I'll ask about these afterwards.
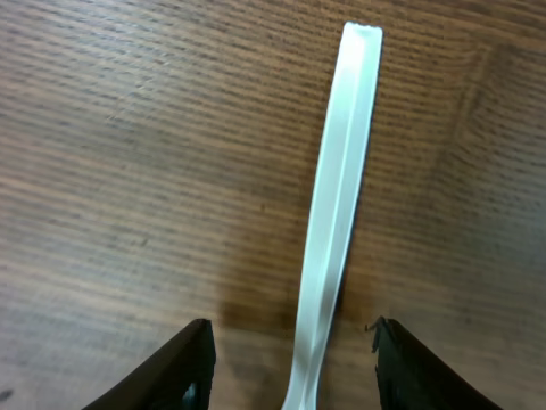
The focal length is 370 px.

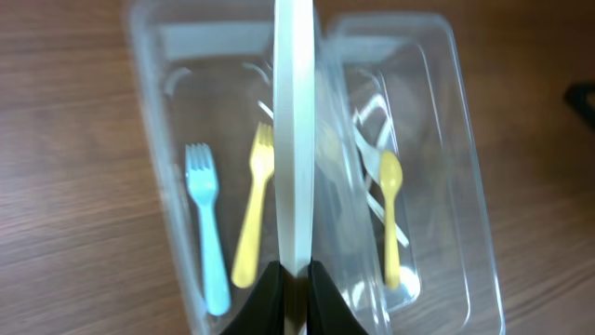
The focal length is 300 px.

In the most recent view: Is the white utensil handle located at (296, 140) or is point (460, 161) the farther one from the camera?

point (460, 161)

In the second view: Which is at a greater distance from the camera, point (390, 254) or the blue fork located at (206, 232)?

point (390, 254)

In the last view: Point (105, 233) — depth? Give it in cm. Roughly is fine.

26

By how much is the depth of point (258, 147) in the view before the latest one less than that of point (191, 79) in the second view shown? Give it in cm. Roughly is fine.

20

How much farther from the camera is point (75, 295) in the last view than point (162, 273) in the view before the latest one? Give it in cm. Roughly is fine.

14

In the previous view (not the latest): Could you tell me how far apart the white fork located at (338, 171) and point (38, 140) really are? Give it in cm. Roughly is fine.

8

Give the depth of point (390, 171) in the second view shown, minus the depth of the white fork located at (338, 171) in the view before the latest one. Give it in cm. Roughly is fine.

25

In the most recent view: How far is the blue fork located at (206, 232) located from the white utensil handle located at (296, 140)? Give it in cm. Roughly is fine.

22

